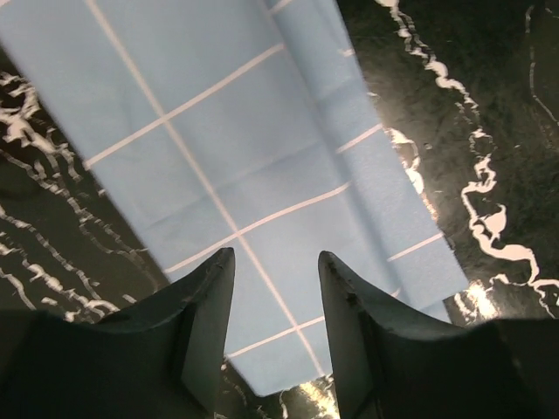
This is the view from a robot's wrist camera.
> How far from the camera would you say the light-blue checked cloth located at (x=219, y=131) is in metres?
0.205 m.
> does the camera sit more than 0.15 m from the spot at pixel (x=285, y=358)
Yes.
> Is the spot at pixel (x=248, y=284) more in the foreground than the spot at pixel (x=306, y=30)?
No.
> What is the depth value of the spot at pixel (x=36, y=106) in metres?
0.210 m.
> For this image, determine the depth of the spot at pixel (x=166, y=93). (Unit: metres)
0.191 m.
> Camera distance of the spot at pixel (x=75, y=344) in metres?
0.040 m.
